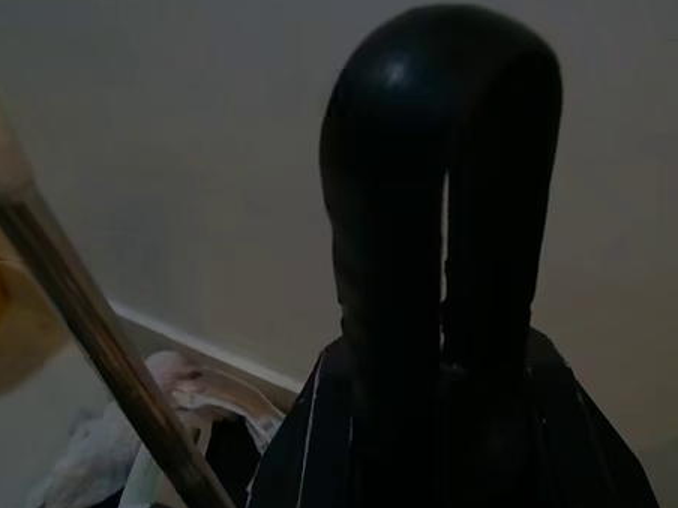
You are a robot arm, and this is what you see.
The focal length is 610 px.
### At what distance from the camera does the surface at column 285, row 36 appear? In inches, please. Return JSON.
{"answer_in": 17.7}

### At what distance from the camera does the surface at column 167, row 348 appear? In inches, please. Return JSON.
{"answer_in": 31.1}

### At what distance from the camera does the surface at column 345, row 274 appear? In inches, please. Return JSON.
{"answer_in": 2.4}

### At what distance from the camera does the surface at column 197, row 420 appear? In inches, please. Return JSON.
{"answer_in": 28.6}

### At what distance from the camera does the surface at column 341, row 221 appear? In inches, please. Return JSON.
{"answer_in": 2.4}

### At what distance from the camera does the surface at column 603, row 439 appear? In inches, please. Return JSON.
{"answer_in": 2.7}

